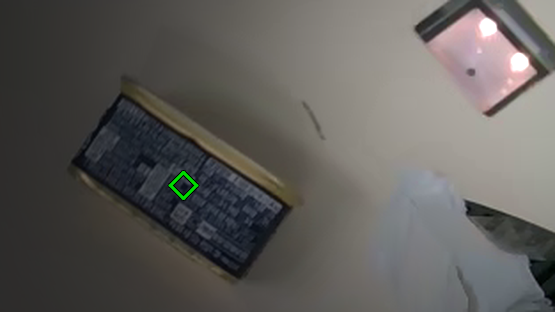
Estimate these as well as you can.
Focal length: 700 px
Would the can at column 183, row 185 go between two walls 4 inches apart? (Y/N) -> Y.
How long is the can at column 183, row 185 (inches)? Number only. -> 3.7
